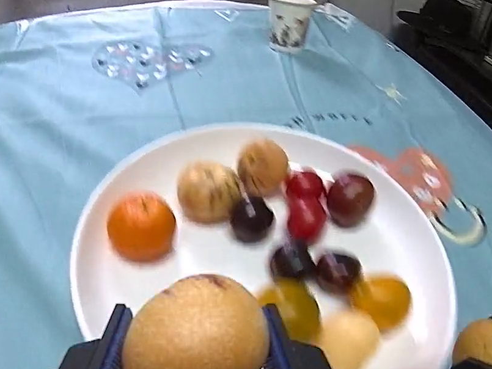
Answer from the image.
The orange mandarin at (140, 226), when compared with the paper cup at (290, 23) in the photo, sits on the left.
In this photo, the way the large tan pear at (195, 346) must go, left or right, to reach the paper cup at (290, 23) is right.
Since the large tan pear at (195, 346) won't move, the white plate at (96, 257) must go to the right in the image to meet it.
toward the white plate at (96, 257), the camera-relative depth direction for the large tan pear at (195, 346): farther
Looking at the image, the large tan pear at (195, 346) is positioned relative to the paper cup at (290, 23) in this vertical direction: down.
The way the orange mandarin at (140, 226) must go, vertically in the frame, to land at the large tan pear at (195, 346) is down.
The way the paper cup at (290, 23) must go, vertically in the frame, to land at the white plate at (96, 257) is down.
